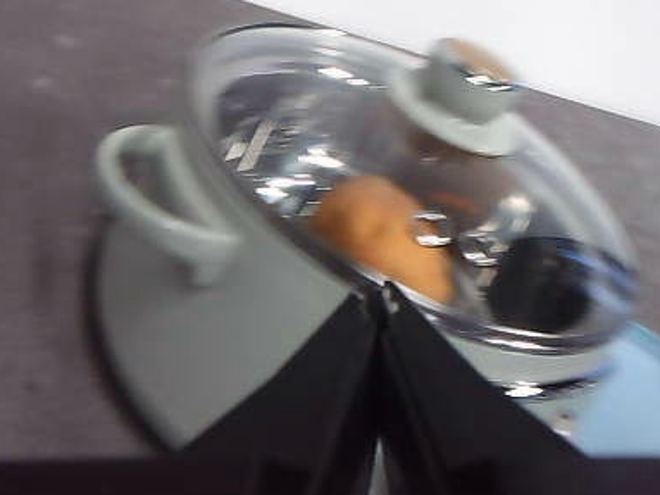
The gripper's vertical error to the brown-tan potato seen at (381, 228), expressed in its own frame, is 10cm down.
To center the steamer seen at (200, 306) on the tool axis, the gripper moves 7cm to the left and 9cm down.
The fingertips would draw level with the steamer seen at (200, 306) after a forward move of 14cm.
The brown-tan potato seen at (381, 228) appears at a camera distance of 39cm.
